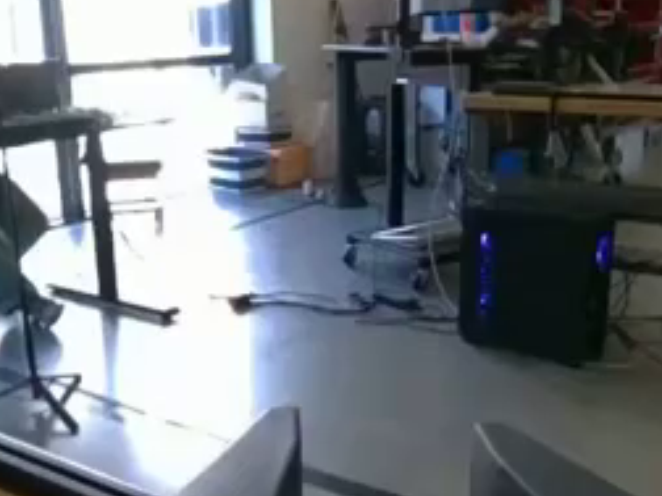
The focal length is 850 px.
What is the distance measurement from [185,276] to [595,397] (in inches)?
79.97

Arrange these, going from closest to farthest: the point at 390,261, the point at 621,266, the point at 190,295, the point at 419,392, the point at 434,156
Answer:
the point at 419,392, the point at 621,266, the point at 190,295, the point at 390,261, the point at 434,156

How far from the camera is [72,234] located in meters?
4.318

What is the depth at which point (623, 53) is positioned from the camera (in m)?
3.661

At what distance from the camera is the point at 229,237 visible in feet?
15.267

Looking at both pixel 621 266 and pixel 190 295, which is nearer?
pixel 621 266

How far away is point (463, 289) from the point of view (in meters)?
3.092

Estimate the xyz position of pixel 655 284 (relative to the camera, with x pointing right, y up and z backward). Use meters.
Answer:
(1.314, -0.152, -3.451)

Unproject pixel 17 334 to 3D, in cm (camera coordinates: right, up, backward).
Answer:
(-119.6, -33.2, -321.9)

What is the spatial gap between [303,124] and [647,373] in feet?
12.133

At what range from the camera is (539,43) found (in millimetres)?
3285

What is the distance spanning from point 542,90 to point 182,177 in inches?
120.76

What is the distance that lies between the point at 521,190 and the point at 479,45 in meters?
0.750

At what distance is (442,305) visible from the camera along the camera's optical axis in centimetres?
353.7

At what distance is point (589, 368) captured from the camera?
2.844 m

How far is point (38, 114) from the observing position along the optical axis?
286.2 centimetres

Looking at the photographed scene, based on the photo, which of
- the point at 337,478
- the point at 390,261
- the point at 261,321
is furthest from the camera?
the point at 390,261

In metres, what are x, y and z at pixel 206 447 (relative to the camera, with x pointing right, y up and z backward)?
(-0.351, -0.562, -2.363)

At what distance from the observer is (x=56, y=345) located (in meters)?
3.165

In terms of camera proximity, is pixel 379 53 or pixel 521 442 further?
pixel 379 53

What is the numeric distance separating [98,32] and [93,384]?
2708 mm

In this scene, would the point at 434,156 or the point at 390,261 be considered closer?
the point at 390,261

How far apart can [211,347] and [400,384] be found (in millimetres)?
760
